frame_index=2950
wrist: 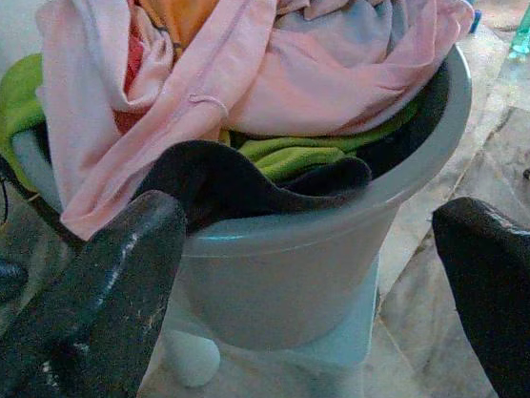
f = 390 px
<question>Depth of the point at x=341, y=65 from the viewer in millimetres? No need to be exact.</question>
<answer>approx. 242 mm</answer>
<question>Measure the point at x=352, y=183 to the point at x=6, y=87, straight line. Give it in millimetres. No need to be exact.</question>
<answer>approx. 234 mm</answer>
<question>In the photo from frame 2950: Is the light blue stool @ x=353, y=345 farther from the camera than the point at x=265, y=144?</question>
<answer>yep</answer>
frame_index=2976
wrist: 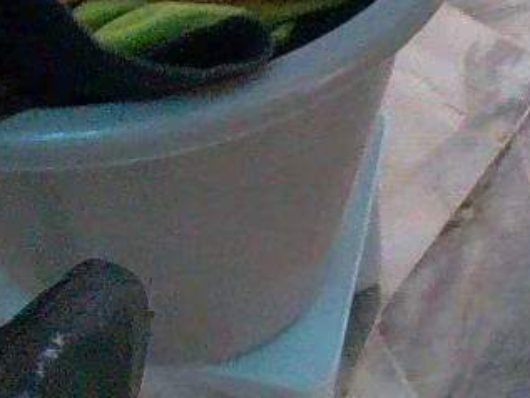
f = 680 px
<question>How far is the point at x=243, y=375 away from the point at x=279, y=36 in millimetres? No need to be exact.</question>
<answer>approx. 269 mm</answer>
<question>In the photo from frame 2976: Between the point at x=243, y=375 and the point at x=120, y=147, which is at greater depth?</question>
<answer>the point at x=243, y=375</answer>
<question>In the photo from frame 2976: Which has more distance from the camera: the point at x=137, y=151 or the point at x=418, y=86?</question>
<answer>the point at x=418, y=86</answer>
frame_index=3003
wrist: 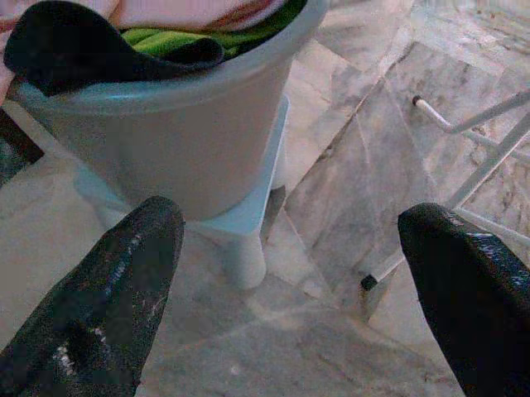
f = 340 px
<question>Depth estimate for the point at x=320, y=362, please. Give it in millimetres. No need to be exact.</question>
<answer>approx. 648 mm</answer>
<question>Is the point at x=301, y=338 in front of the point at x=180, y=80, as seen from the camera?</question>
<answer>nope</answer>
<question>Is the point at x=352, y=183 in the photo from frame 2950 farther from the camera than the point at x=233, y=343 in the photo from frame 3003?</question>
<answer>nope</answer>
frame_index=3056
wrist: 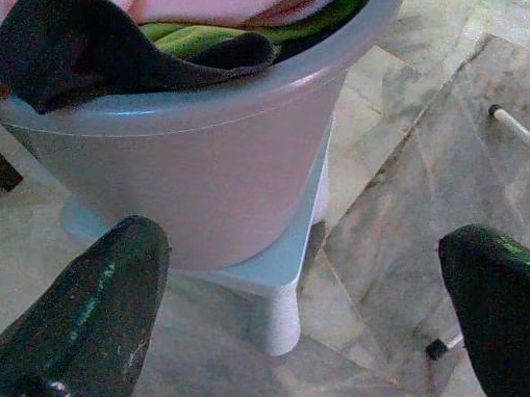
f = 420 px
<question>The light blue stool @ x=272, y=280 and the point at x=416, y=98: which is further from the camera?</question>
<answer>the point at x=416, y=98</answer>
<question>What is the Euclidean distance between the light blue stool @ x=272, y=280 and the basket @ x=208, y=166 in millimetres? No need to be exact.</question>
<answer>approx. 232 mm</answer>
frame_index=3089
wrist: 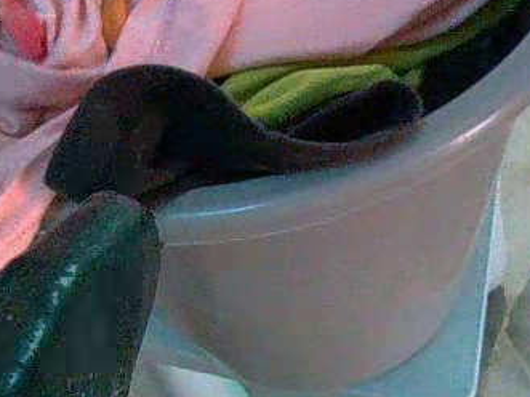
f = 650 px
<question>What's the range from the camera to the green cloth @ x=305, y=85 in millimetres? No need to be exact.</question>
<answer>approx. 215 mm</answer>
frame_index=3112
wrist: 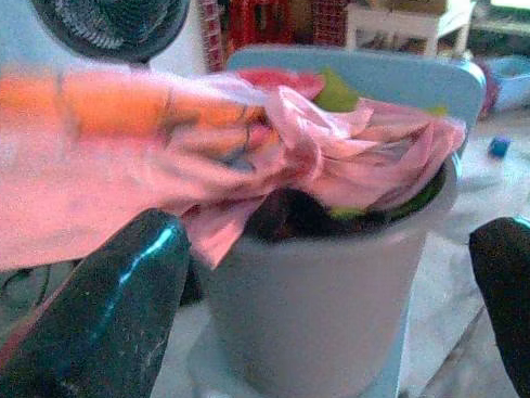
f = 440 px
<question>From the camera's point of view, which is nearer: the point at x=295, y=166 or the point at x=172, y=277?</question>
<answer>the point at x=172, y=277</answer>
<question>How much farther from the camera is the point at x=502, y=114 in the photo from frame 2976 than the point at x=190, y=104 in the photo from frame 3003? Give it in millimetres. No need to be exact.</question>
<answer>726 mm</answer>
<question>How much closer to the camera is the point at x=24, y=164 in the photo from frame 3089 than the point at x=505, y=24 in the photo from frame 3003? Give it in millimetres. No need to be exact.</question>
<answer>931 mm</answer>
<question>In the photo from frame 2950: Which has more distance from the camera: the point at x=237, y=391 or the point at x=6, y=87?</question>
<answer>the point at x=237, y=391</answer>
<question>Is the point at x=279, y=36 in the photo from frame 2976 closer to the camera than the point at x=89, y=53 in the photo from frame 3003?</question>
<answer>nope</answer>
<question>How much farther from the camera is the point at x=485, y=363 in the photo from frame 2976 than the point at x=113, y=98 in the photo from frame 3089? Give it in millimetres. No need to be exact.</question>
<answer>560 mm</answer>
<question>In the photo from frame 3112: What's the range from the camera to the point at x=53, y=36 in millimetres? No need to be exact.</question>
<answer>approx. 721 mm</answer>
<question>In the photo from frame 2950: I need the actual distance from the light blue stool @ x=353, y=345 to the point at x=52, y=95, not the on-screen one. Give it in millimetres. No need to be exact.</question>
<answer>approx. 371 mm</answer>
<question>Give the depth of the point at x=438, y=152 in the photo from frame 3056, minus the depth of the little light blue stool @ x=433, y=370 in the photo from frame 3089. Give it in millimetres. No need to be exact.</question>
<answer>425 mm</answer>
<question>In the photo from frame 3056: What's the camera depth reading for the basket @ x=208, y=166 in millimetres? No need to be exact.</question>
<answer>approx. 242 mm</answer>
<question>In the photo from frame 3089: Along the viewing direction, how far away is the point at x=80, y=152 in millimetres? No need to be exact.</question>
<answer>approx. 175 mm</answer>
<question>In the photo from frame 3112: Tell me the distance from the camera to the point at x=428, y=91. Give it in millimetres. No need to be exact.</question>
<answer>approx. 537 mm</answer>
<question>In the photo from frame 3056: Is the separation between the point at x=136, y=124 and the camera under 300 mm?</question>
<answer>yep</answer>
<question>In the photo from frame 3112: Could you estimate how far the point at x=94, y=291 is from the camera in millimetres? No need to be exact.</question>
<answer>approx. 68 mm</answer>
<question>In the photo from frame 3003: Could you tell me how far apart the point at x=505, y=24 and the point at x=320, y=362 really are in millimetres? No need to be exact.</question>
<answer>approx. 1255 mm</answer>
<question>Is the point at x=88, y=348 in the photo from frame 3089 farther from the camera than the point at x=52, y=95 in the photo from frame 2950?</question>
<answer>nope</answer>
